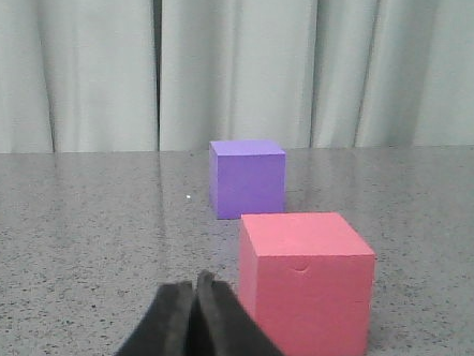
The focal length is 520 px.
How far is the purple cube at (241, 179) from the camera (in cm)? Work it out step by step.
Real size ≈ 6.6 cm
Endpoints: (210, 179), (284, 179)
Size in the image = 284 - 210 = 74 px
Distance = focal length × real size / size in the image = 520 × 6.6 / 74 = 46.4 cm
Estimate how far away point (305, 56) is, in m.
0.677
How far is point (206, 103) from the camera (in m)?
0.719
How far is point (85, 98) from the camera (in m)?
0.699
